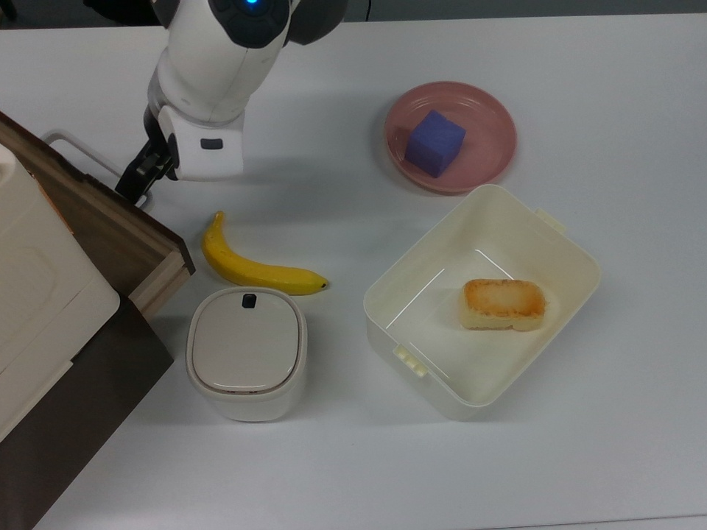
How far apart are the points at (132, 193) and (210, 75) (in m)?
0.238
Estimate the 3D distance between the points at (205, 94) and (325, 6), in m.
0.143
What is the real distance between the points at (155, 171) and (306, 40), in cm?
23.0
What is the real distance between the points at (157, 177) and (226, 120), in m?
0.155
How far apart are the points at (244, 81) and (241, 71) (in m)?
0.014
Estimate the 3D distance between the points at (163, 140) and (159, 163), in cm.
4.5
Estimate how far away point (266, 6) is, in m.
0.515
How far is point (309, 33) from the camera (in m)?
0.626
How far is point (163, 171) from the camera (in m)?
0.730
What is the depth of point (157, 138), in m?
0.670
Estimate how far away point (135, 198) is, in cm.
71.9
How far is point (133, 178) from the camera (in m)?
0.693
